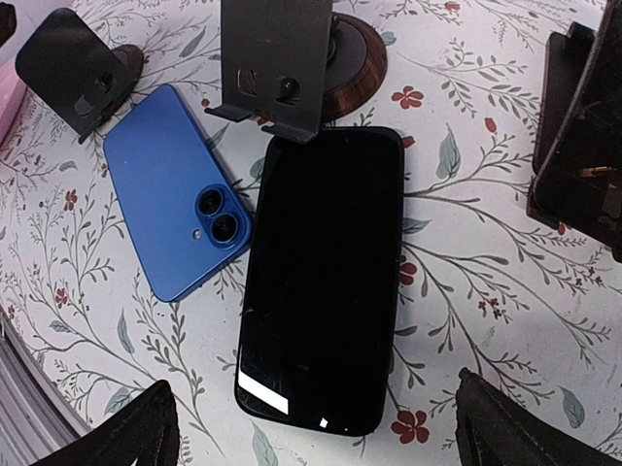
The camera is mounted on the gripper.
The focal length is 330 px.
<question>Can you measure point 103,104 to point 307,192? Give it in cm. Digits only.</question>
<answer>19.2</answer>
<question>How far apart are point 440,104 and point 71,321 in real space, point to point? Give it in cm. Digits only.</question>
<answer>27.8</answer>
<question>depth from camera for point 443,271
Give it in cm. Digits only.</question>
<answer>14.3</answer>
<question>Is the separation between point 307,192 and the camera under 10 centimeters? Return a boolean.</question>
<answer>False</answer>
